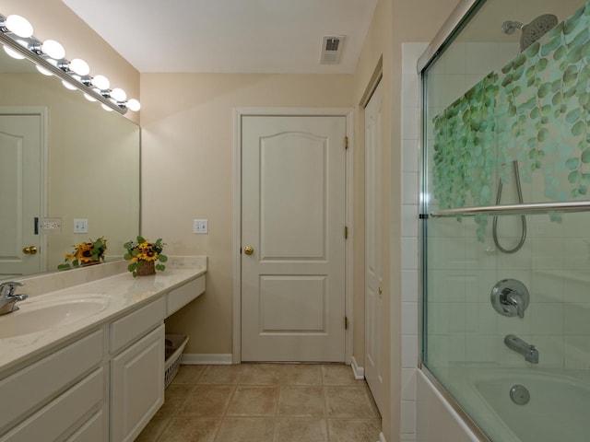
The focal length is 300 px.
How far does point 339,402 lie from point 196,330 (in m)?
1.23

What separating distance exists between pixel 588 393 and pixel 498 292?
338mm

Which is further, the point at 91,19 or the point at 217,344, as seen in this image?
the point at 217,344

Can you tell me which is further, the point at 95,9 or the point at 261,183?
the point at 261,183

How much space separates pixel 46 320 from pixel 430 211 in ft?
5.78

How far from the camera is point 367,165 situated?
2.18 metres

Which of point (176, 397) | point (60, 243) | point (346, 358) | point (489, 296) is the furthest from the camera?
point (346, 358)

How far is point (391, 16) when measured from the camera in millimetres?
1401

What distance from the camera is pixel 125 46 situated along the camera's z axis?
2.11 m

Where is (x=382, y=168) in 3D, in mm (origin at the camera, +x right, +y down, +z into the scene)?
(463, -282, 1603)

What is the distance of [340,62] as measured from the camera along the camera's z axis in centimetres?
227

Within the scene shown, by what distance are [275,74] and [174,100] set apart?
2.77 feet

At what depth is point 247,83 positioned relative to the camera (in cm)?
245

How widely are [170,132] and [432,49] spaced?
6.52ft

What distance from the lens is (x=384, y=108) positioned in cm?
153

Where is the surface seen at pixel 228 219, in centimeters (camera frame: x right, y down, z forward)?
(-54, -1, 244)

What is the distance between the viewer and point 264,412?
1848 mm

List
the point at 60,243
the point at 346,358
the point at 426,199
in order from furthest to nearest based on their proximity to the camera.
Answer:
1. the point at 346,358
2. the point at 60,243
3. the point at 426,199

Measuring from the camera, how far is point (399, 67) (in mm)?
1394

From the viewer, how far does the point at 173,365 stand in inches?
84.0

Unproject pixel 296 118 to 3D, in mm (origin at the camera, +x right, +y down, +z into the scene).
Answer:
(11, -830, 2436)

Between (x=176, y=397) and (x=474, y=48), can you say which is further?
(x=176, y=397)

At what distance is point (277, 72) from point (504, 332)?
2272 millimetres
